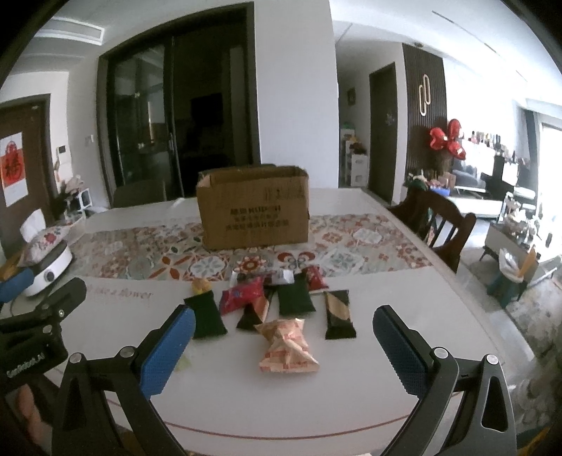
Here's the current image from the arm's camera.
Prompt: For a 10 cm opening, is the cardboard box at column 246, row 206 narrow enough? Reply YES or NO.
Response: NO

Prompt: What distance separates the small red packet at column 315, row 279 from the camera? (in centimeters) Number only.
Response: 34.7

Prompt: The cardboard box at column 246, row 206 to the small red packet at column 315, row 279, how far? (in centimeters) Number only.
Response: 20.1

